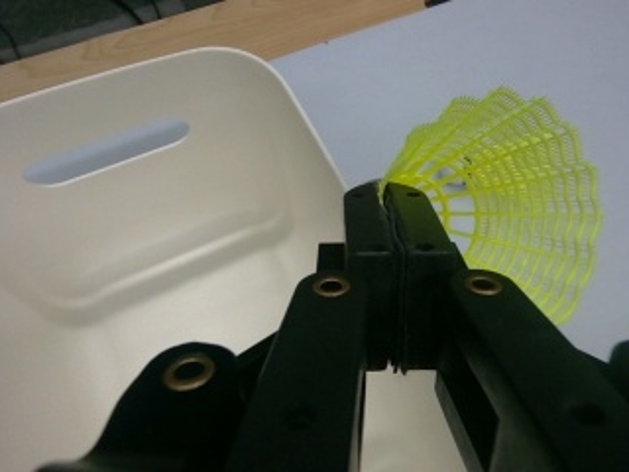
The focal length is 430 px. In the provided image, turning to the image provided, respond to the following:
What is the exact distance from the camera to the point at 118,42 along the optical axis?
0.40 m

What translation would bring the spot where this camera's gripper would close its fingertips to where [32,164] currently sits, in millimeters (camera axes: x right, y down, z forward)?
(-153, -31, 116)

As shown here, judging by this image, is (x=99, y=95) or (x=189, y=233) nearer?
(x=99, y=95)

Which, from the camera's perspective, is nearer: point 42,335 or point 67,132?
point 67,132

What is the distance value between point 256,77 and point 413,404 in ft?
0.74

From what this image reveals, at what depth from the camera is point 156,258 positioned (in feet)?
1.02

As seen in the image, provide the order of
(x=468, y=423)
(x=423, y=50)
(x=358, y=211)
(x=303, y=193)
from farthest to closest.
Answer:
(x=423, y=50)
(x=303, y=193)
(x=358, y=211)
(x=468, y=423)

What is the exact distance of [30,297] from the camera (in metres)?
0.28

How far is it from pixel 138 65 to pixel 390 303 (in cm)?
16.4

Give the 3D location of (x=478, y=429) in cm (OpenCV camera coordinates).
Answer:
(2.7, 3.2, 6.8)

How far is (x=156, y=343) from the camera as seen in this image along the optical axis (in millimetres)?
294

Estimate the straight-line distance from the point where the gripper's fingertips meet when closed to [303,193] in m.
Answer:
0.16

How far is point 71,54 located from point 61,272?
0.725 ft

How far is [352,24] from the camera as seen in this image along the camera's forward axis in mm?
412

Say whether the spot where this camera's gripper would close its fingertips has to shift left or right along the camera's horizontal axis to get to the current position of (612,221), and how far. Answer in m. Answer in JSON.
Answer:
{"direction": "right", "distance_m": 0.238}

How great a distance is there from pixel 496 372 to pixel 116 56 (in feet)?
1.43

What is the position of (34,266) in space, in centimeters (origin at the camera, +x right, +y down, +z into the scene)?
(-16.8, 1.8, 27.2)

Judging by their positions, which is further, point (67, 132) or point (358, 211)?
point (67, 132)

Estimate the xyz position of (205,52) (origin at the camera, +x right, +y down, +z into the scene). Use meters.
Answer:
(-0.049, -0.083, 0.197)

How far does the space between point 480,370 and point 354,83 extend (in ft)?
1.15

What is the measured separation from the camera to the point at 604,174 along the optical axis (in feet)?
1.16

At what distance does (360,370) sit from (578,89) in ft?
1.43

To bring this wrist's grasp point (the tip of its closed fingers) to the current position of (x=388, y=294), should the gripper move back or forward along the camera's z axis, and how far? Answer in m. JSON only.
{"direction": "back", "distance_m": 0.018}

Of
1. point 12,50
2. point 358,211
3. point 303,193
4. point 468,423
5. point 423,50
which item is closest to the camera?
point 468,423

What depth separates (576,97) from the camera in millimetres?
381

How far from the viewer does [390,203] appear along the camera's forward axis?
12.3 cm

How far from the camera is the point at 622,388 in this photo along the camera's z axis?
0.06 meters
